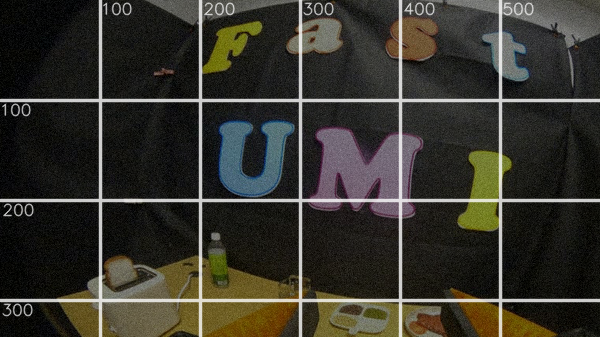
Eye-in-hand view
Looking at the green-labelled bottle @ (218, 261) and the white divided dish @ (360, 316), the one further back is the green-labelled bottle.
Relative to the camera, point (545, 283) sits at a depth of 495 mm.
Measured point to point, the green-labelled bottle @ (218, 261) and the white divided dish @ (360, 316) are 485 mm apart.
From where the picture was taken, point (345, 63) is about 885 mm away.
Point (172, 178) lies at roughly 1147 mm from the camera.
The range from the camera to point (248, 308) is 653 mm.
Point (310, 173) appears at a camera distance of 878 mm.
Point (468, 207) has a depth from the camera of 687 mm.
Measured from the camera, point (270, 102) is 970 mm away.
